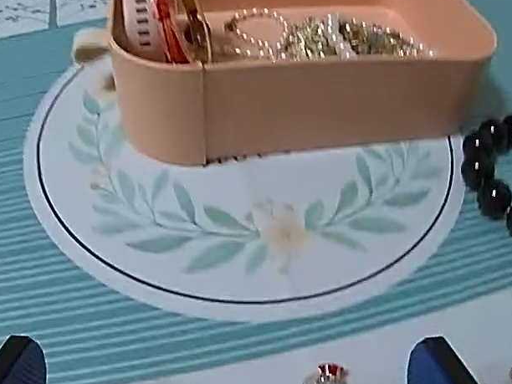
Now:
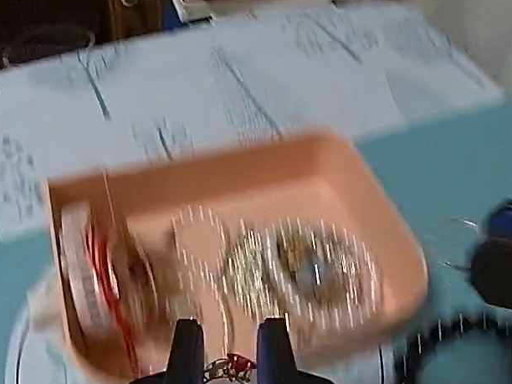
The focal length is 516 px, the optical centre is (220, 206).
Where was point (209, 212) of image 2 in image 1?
[273, 12]
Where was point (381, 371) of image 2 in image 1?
[450, 150]
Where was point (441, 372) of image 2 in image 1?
out of view
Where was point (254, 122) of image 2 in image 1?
out of view
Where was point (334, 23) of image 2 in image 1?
out of view
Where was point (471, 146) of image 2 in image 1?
out of view
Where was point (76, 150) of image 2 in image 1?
out of view
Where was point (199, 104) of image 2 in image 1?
out of view
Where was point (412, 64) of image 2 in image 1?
out of view
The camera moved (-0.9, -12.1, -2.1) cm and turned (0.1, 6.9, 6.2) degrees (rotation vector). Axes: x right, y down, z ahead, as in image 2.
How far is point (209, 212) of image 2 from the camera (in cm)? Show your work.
Same point in image 1: (273, 12)
Lens distortion: too large to triangulate
Depth by eye ≈ 31.9 cm
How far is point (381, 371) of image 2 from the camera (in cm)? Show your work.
Same point in image 1: (450, 150)
Lens distortion: too large to triangulate
Depth by eye ≈ 25.4 cm
